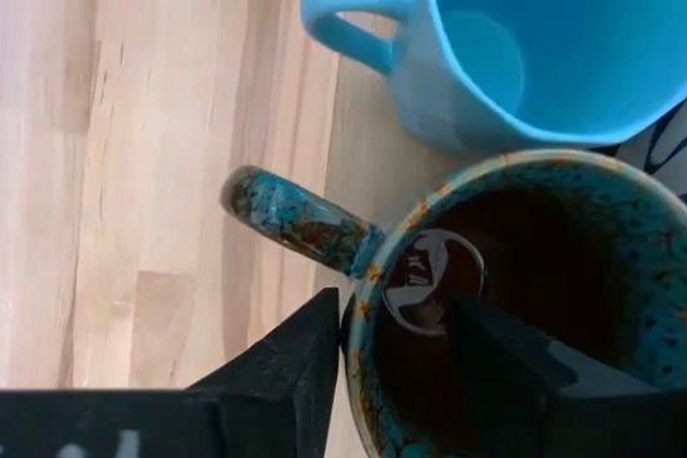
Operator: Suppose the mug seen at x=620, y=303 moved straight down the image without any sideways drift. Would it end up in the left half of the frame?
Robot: no
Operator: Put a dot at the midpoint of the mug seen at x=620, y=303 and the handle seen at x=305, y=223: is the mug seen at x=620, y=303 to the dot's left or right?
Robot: right
